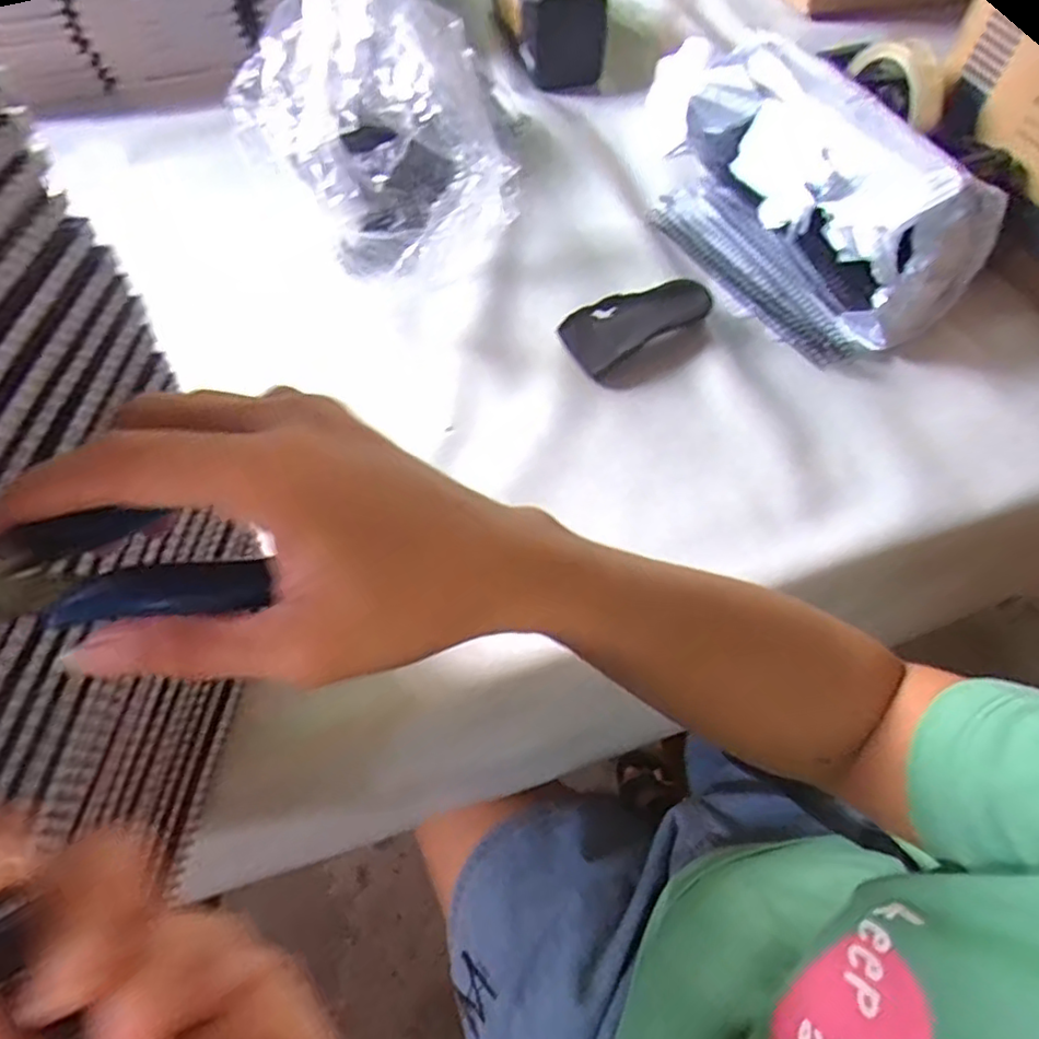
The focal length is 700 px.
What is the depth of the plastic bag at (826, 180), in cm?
57.5
